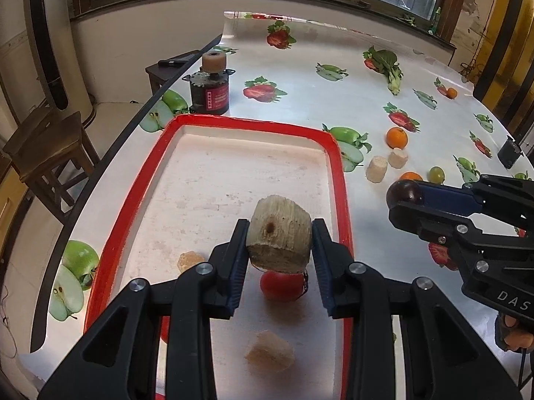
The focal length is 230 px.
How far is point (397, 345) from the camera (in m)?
0.141
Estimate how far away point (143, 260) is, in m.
0.169
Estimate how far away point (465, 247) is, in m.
0.081
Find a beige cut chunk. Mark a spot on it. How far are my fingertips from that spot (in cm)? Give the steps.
Where the fingertips would meet: pixel (279, 226), depth ≈ 13.1 cm
Beige cut chunk: pixel (280, 229), depth ≈ 10.0 cm
Ahead = object depth − fingertip depth = 10.0 − 13.1 = -3.1 cm
Right of the fingertips ≈ 0.0 cm
Down from the fingertips ≈ -0.7 cm
Distance = √(ahead² + right² + down²) = √((-3.1)² + 0.0² + (-0.7)²) = 3.2 cm
